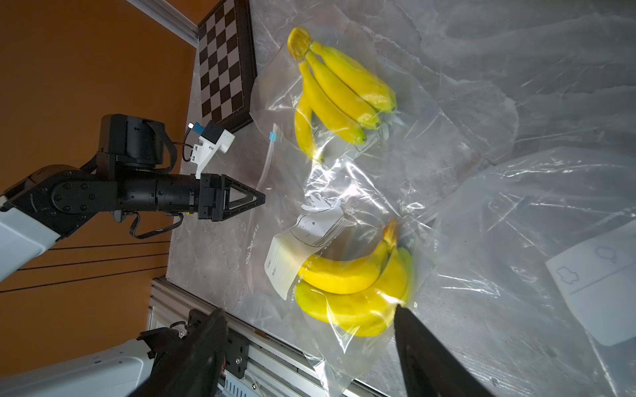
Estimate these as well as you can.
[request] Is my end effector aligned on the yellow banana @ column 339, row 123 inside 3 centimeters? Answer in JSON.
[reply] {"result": false}
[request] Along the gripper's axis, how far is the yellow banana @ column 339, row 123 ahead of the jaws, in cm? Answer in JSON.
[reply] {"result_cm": 30.0}
